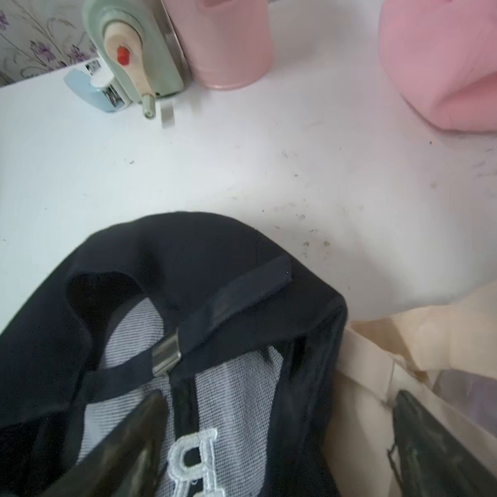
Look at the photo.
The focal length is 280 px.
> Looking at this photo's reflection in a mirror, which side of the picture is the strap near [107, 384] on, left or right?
right
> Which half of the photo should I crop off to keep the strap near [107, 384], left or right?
right
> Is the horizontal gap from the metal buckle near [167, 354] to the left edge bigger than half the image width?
no
